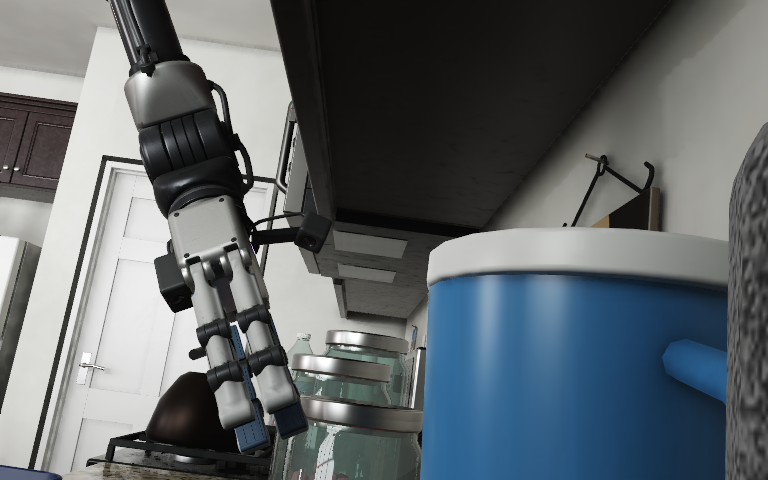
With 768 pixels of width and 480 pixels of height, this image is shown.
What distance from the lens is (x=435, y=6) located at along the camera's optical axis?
1.858 ft

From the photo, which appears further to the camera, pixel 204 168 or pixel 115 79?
pixel 115 79

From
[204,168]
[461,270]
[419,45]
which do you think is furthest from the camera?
[419,45]

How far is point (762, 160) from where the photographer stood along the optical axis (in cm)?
9.8

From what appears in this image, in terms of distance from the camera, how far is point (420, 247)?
142.9 centimetres

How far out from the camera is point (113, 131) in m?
3.281

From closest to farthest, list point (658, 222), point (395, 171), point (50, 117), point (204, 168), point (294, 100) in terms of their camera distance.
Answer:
point (658, 222)
point (204, 168)
point (294, 100)
point (395, 171)
point (50, 117)

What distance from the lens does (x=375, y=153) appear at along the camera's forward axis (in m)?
0.947

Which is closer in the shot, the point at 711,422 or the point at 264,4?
the point at 711,422

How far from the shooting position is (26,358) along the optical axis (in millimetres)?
3027

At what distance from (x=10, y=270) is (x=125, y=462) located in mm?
2269

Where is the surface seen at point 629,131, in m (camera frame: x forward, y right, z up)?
(0.572, 0.217, 0.096)

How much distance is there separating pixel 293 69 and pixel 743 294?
0.578m

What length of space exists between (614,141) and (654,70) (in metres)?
0.086

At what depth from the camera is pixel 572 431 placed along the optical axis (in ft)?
0.704

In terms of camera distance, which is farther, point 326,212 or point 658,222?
point 326,212

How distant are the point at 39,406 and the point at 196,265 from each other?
3001 mm

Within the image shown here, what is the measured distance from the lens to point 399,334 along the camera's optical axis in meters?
3.126

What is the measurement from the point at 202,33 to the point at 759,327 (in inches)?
139.63

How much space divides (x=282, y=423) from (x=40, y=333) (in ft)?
10.000

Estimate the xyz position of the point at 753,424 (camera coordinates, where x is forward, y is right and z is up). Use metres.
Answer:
(0.092, 0.052, -0.026)

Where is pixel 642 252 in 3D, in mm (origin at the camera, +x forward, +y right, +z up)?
(212, 85, -4)

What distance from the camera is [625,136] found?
0.580 meters
